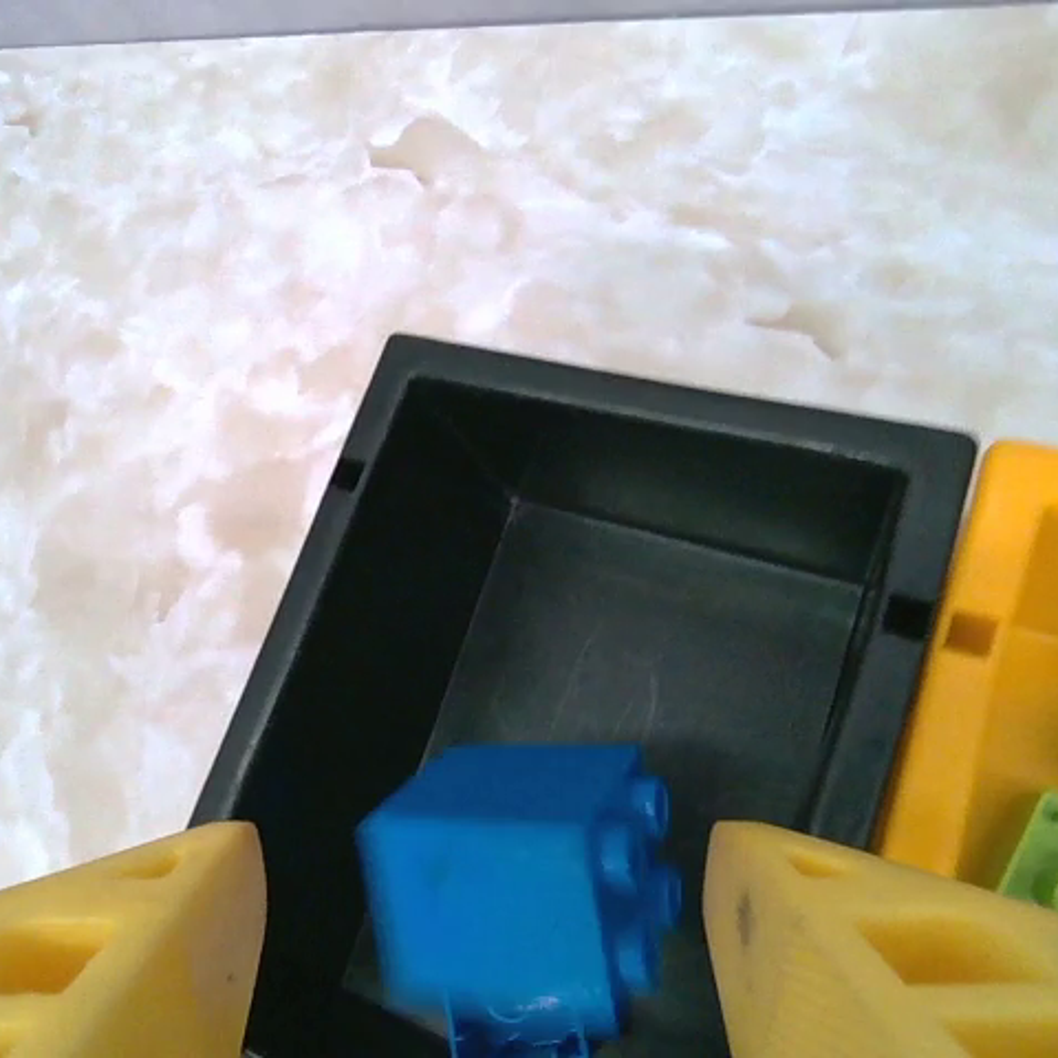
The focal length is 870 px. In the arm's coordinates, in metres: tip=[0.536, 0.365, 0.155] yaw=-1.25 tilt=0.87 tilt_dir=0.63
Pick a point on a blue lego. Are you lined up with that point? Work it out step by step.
Blue lego: pixel (514, 889)
Going straight down, the gripper lands at: (579, 866)
Error right in the picture ≈ -0.011 m
Error up in the picture ≈ -0.004 m
Picture right, in the arm's axes = (cos(yaw), sin(yaw)) = (cos(-1.25), sin(-1.25)) = (0.315, -0.949)
Picture up, in the arm's axes = (-sin(yaw), cos(yaw)) = (0.949, 0.315)
Move = error right * picture right + error up * picture up = -0.011 * (0.315, -0.949) + (-0.004) * (0.949, 0.315) = (-0.007, 0.009) m
Target = tip + move = (0.536, 0.365) + (-0.007, 0.009) = (0.529, 0.374) m
Distance to move = sqrt((-0.007)^2 + 0.009^2) = 0.011 m
Lined up (within 0.02 m)? 0.011 < 0.02, so yes
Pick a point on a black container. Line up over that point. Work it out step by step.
Black container: pixel (657, 408)
Going straight down, the gripper lands at: (579, 866)
Error right in the picture ≈ 0.017 m
Error up in the picture ≈ 0.083 m
Picture right, in the arm's axes = (cos(yaw), sin(yaw)) = (cos(-1.25), sin(-1.25)) = (0.315, -0.949)
Picture up, in the arm's axes = (-sin(yaw), cos(yaw)) = (0.949, 0.315)
Move = error right * picture right + error up * picture up = 0.017 * (0.315, -0.949) + 0.083 * (0.949, 0.315) = (0.084, 0.010) m
Target = tip + move = (0.536, 0.365) + (0.084, 0.010) = (0.620, 0.375) m
Distance to move = sqrt(0.084^2 + 0.010^2) = 0.085 m
Already lined up (within 0.02 m)? 0.085 >= 0.02, so no
